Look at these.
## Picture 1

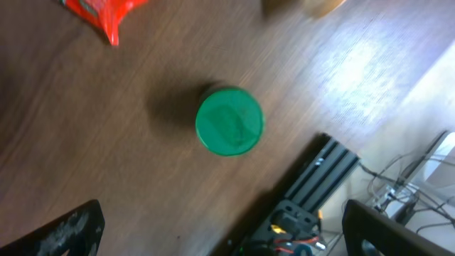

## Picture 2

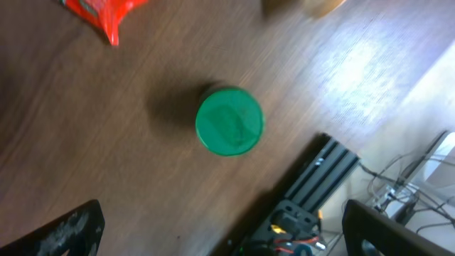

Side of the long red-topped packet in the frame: left.
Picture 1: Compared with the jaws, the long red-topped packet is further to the left in the image.
